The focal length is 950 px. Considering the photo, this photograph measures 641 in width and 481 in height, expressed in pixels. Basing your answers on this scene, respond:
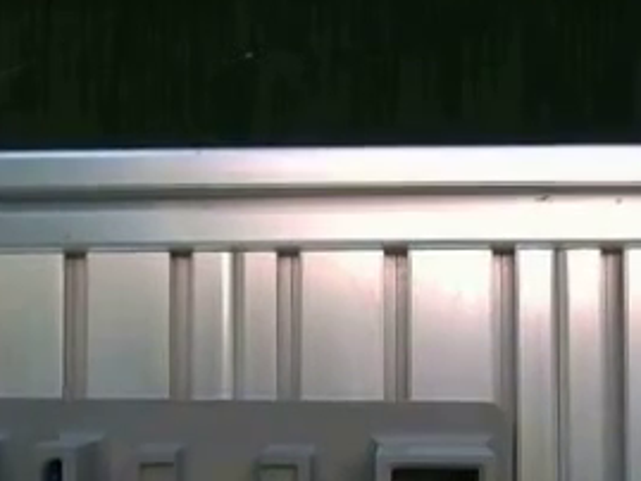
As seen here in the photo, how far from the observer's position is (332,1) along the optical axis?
119.1cm

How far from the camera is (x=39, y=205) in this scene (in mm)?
361

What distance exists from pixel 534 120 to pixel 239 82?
0.364 m

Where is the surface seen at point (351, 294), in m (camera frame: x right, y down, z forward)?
(0.012, 0.020, 0.348)

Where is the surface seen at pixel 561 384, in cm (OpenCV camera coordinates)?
(8.8, 5.3, 33.9)

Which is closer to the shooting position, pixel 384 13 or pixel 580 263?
pixel 580 263

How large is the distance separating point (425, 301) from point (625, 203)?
82mm

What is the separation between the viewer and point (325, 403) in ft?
1.101

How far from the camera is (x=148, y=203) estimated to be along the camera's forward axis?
0.357 metres

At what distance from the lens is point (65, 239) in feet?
1.175

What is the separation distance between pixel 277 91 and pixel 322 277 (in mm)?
859

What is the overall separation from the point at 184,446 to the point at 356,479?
2.44 inches

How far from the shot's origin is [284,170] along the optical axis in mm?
354

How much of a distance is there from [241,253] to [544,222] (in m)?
0.112

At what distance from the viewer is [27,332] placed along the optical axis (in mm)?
356

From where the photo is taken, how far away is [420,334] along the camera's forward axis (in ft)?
1.129

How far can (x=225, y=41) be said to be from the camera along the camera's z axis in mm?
1197

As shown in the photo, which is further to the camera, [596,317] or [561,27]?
[561,27]

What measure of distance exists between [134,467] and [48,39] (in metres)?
0.983

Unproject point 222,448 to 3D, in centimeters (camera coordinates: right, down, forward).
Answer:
(-3.4, 7.4, 33.5)
